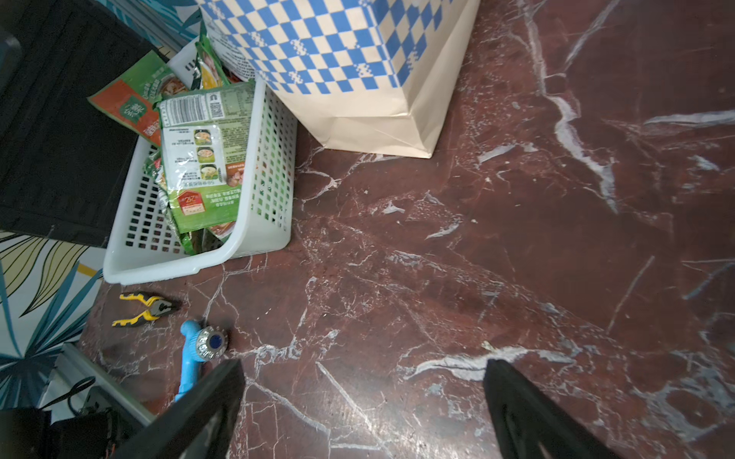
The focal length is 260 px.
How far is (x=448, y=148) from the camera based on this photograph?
27.6 cm

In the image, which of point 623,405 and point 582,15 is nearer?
point 623,405

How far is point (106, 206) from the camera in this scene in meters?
0.464

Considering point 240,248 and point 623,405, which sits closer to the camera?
point 623,405

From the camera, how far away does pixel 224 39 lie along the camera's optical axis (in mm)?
319

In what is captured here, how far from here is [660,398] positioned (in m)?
0.164

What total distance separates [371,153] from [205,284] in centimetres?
31.5

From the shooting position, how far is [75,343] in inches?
22.60

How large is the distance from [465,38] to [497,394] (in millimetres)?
269

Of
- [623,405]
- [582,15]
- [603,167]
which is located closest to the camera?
[623,405]

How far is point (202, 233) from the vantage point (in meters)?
0.369

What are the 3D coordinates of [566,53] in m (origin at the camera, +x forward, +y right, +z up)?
(0.246, 0.197, 0.154)

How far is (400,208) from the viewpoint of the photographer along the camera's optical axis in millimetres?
283

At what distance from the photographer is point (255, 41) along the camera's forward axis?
21.0 centimetres

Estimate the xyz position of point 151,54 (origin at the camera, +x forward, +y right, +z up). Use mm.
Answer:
(412, -336, 256)

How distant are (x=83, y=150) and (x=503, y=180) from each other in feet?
2.078

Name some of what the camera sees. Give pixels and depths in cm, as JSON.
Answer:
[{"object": "red marble desk", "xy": [516, 239], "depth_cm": 22.4}, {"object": "white basket", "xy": [271, 179], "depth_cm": 30.0}]

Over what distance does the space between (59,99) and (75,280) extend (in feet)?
1.247
